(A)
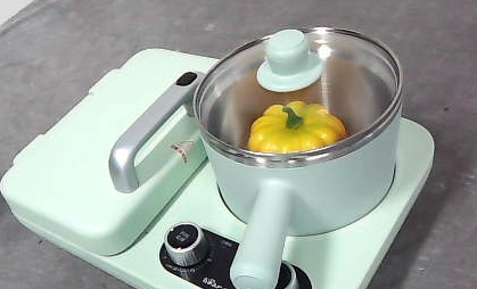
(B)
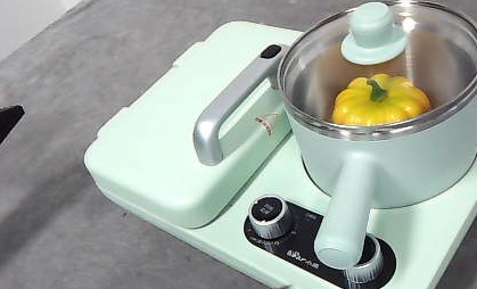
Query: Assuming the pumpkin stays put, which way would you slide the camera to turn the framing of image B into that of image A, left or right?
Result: right
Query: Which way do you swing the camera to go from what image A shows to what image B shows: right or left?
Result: left
